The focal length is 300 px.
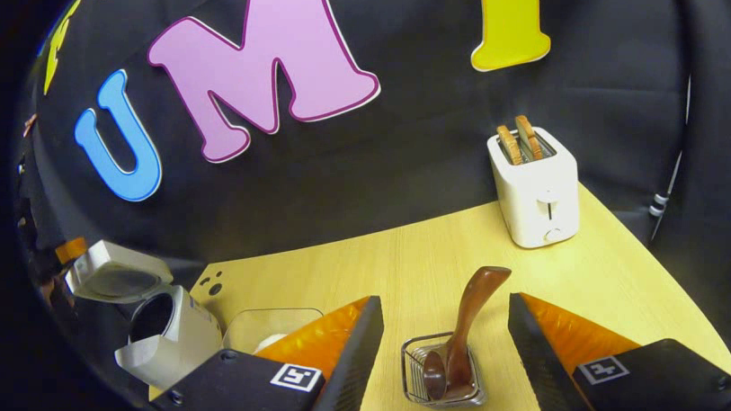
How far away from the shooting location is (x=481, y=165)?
529 mm

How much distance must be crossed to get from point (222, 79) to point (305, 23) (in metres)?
0.170

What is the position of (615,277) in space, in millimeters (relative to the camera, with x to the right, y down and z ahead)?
(344, 133, 283)

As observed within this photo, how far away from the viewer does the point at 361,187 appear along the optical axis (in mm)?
573

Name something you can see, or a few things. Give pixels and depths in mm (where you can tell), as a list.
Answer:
- small wire chopstick holder [440,372]
- toaster [536,188]: 351 mm
- table [431,251]: 540 mm

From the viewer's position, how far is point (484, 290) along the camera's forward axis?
0.219 metres

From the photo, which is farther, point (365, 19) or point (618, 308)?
point (365, 19)

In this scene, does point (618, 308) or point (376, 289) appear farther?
point (376, 289)

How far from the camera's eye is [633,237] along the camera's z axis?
307mm

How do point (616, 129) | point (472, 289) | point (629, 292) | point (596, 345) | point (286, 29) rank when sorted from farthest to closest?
point (616, 129), point (286, 29), point (629, 292), point (472, 289), point (596, 345)

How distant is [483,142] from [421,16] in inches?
11.27

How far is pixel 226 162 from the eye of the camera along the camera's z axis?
1.688 feet

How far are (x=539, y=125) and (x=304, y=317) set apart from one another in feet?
1.852

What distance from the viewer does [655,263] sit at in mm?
249

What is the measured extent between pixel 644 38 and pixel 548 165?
383 mm

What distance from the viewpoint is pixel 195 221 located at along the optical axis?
65.4cm

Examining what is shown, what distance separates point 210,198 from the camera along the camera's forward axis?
23.24 inches

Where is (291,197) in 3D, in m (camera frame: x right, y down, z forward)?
(-0.156, -0.016, 0.592)
